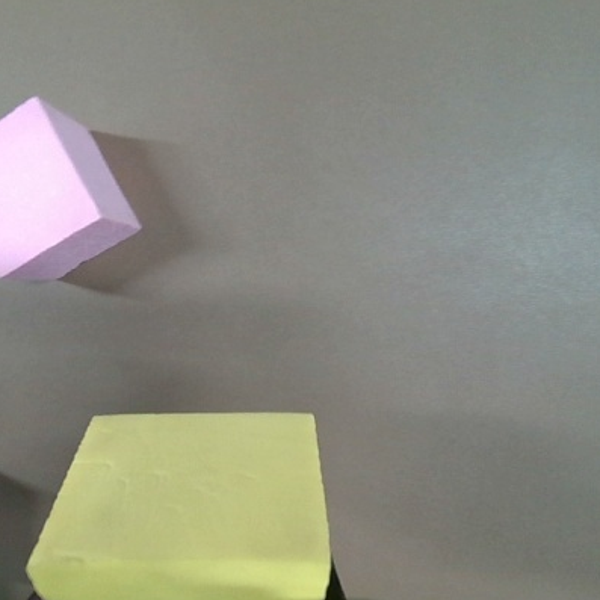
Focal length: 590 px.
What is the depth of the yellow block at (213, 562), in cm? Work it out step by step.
Real span ≈ 6.1 cm
Endpoints: (29, 562), (330, 562)
Span in pixels = 330 − 29 = 301 px
Distance = focal length × real span ÷ span in pixels = 590 × 6.1 ÷ 301 = 12.0 cm
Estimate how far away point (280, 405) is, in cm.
32.3
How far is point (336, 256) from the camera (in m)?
0.308
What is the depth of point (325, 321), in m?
0.313
